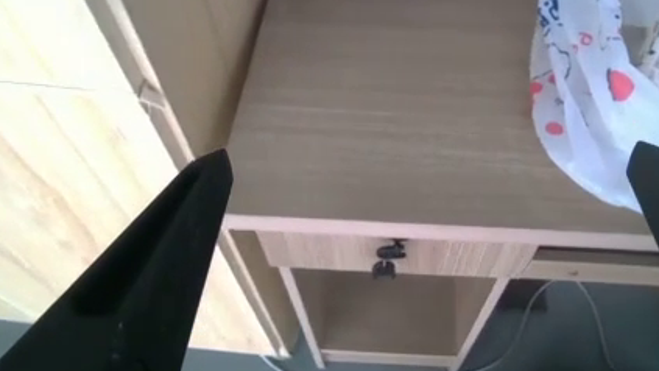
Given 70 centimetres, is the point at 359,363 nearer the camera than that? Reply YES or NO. NO
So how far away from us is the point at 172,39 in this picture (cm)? About 44.2 centimetres
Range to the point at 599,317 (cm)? About 107.5 centimetres
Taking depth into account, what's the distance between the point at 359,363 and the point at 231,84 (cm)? About 70.0 centimetres
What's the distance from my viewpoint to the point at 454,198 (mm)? About 467 millimetres
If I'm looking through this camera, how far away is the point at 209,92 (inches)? About 20.7 inches
